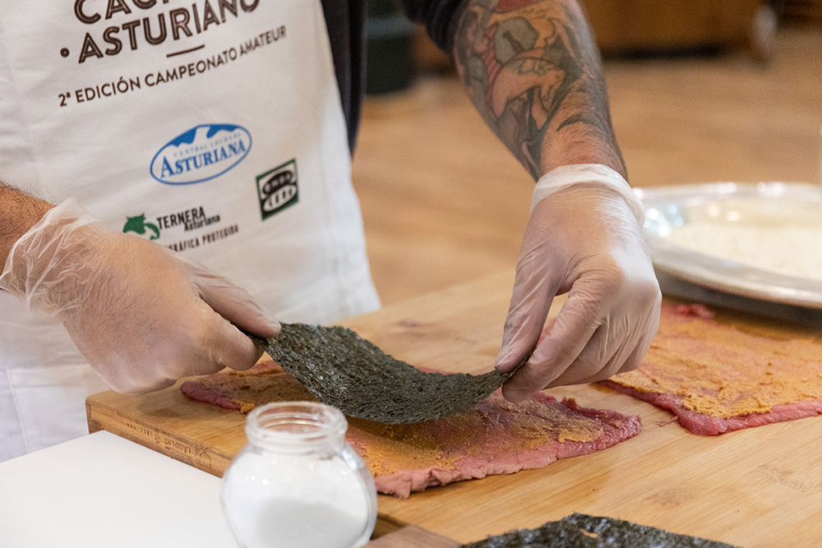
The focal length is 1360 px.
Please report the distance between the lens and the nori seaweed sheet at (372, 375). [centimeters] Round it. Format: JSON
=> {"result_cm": 101}
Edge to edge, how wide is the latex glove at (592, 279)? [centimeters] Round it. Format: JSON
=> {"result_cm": 11}
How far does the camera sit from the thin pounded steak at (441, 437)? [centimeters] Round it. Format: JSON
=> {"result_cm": 94}
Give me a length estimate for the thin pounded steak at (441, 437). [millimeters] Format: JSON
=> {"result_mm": 316}
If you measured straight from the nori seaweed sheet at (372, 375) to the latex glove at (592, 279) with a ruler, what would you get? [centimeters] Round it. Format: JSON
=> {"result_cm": 18}
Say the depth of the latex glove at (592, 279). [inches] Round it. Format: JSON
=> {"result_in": 38}
